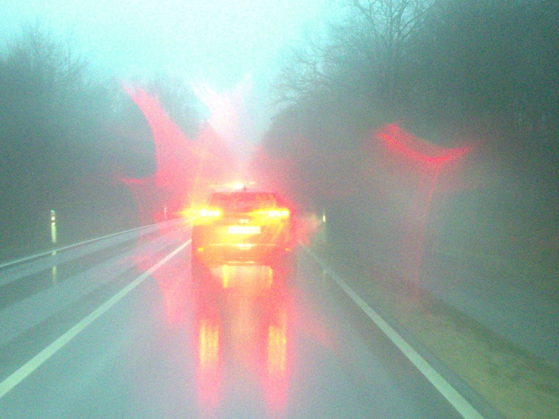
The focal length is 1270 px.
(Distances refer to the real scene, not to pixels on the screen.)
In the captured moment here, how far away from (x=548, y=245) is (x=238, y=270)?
19.7 m

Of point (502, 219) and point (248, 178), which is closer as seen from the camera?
point (248, 178)

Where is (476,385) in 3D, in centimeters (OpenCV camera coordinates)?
(158, 140, 1022)

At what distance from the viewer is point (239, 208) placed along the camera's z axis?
19.9 metres

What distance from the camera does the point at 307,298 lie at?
1995 centimetres

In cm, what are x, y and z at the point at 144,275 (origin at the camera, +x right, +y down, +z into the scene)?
(-213, 103, 1998)

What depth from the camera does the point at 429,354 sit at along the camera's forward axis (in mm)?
11437

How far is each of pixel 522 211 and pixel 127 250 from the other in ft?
89.8

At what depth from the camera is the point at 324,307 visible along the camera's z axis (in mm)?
19897

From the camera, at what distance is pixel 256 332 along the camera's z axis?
19.9 metres

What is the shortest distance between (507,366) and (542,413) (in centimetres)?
229

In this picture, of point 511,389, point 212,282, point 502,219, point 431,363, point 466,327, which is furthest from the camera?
point 502,219

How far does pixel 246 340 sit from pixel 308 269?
147cm

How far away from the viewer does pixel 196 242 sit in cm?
1988

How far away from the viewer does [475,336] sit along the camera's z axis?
540 inches

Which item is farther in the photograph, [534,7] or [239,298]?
[534,7]

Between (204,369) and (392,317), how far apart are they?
5.48 meters

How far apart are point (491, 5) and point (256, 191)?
15549 millimetres

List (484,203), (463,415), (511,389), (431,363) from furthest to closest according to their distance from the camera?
(484,203), (431,363), (511,389), (463,415)

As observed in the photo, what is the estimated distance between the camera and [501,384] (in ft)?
33.6

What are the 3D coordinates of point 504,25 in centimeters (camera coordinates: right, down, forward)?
(590, -480, 3347)

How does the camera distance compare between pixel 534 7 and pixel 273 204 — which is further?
pixel 534 7

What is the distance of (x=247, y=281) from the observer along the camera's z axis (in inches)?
784
